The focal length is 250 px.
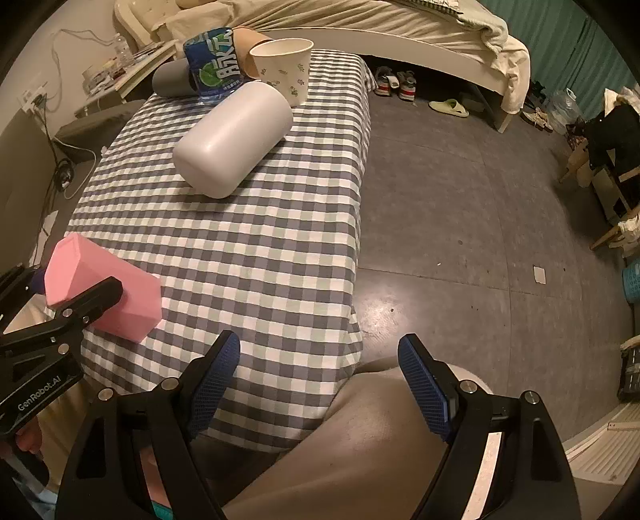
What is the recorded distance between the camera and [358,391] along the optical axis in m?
0.149

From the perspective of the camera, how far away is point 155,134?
25.8 centimetres

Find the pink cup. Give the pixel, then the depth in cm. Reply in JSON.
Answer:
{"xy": [138, 298], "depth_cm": 15.0}

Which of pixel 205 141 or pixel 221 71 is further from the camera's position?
pixel 221 71

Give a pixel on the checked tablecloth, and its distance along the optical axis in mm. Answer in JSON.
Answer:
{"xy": [256, 248], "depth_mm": 194}

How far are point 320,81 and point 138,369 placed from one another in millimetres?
412

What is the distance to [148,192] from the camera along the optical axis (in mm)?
221

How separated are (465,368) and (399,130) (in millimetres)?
1005

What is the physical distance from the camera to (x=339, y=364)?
0.544 ft

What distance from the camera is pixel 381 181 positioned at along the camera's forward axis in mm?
850

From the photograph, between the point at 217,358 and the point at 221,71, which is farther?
the point at 221,71

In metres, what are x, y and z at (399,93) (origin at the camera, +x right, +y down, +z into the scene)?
(0.432, -0.947, 1.030)

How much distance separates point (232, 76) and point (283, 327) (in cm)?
31.8

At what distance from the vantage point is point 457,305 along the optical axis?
0.692 metres

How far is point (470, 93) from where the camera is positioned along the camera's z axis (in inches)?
40.74

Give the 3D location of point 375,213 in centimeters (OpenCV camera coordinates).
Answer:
(18.8, -18.5, 80.3)

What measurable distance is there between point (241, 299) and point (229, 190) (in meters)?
0.091

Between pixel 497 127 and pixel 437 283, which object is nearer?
pixel 437 283

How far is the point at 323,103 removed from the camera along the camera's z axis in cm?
26.1
